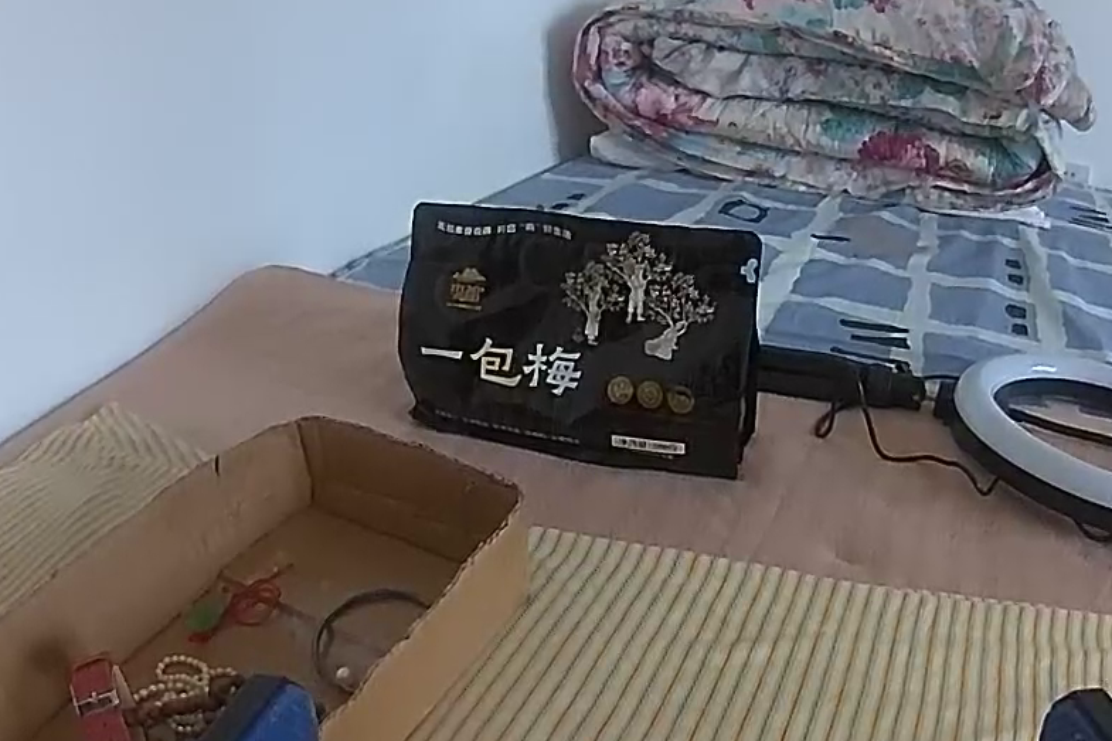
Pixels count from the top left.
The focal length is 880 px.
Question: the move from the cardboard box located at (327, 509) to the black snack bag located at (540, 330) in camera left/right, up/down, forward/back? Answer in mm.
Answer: 118 mm right; 110 mm up; 66 mm forward

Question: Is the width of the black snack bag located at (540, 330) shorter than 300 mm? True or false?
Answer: True

